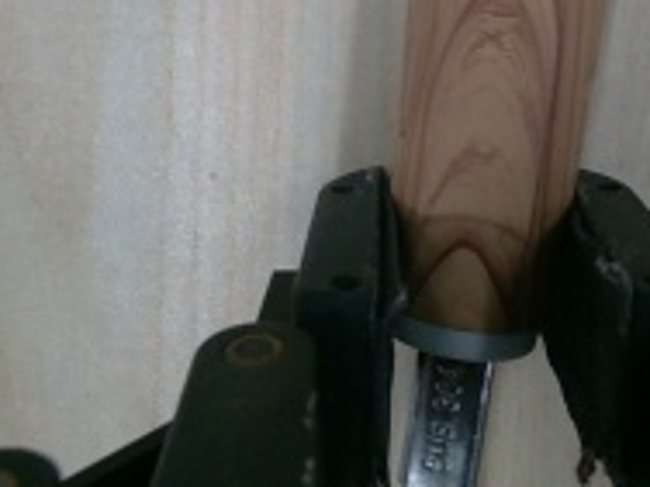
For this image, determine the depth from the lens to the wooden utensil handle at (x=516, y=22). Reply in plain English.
Close to 77 mm.

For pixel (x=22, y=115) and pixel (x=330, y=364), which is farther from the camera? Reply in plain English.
Pixel (x=22, y=115) is further away.

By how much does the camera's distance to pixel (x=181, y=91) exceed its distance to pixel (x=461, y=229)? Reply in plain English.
Estimated 25 mm.

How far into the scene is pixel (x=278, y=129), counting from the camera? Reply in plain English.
112 mm from the camera.

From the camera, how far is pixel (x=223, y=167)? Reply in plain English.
I'd estimate 115 mm.

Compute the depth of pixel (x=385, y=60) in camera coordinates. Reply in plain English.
Roughly 107 mm from the viewpoint.

